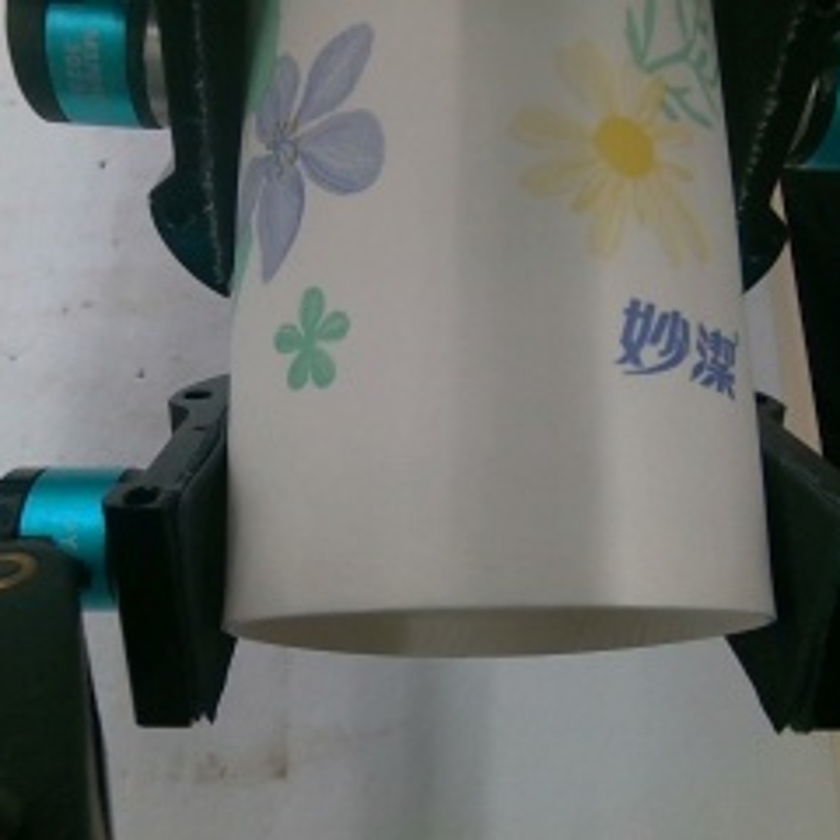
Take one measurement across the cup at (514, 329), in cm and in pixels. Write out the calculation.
Actual size ≈ 4.6 cm
Edge pixels: (232, 329), (743, 329)
Size in pixels = 743 - 232 = 511 px
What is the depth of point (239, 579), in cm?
6.6
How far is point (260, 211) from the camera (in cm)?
6.9
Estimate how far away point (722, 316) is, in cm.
6.4
